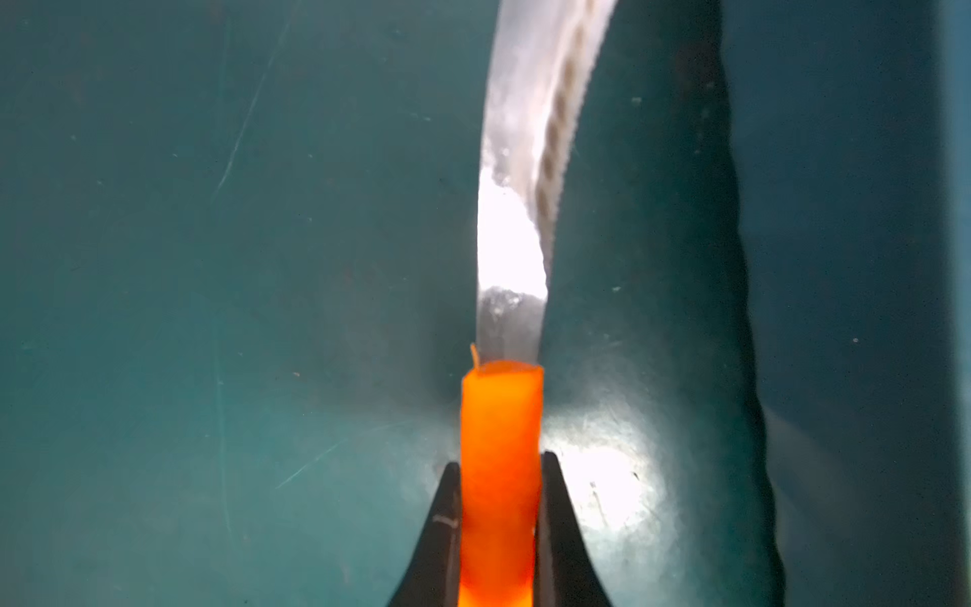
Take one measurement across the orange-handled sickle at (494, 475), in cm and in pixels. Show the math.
Actual size ≈ 1.8 cm
Edges: (461, 475), (541, 477)
Size in pixels = √((541 − 461)² + (477 − 475)²) = 80 px
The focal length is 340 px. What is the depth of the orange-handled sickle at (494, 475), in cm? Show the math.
Depth = focal length × actual size / size in pixels = 340 × 1.8 / 80 = 7.7 cm
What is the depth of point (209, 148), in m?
0.120
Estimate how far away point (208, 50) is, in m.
0.116
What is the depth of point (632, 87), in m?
0.101
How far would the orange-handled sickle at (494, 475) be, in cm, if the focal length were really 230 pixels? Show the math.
Depth = focal length × actual size / size in pixels = 230 × 1.8 / 80 = 5.2 cm
